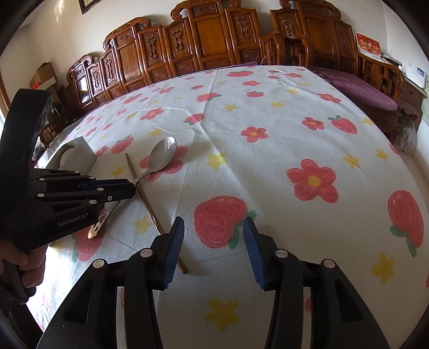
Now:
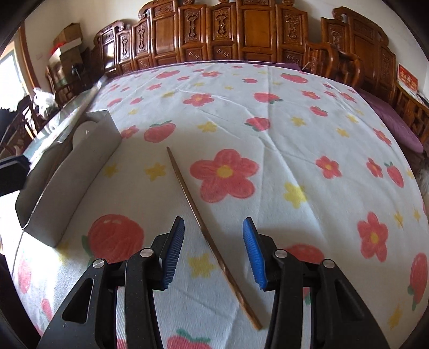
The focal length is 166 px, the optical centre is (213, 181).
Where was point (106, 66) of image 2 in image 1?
[83, 101]
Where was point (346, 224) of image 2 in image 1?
[272, 174]
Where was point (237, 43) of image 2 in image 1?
[196, 55]
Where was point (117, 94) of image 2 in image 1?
[93, 125]
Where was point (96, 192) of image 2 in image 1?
hidden
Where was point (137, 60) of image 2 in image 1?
[110, 90]
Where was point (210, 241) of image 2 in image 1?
[148, 206]
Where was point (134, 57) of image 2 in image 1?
[106, 88]
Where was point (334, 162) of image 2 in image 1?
[261, 128]
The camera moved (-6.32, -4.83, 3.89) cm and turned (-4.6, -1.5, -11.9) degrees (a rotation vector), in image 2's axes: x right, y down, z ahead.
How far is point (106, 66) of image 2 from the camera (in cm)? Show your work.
In image 1: (83, 101)
Lens distortion: too large to triangulate
Depth by eye ≈ 114.2 cm
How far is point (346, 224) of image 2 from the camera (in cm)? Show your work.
In image 1: (272, 174)
Lens distortion: too large to triangulate
Depth by eye ≈ 11.6 cm
